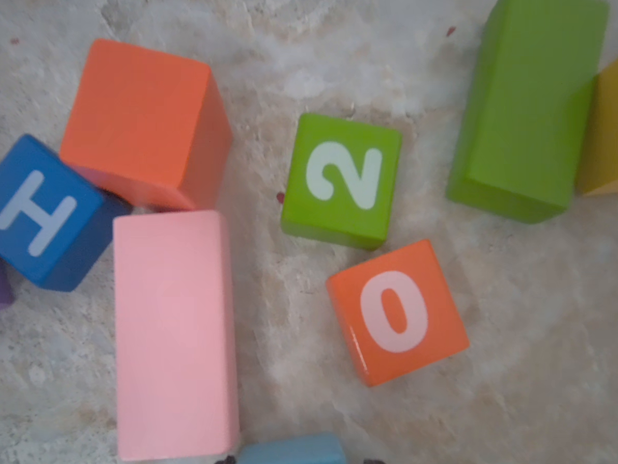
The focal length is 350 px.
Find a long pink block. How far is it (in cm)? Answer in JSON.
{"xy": [174, 332], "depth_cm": 9.4}
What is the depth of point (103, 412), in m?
0.11
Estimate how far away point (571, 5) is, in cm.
10.1
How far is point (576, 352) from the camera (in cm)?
10.8
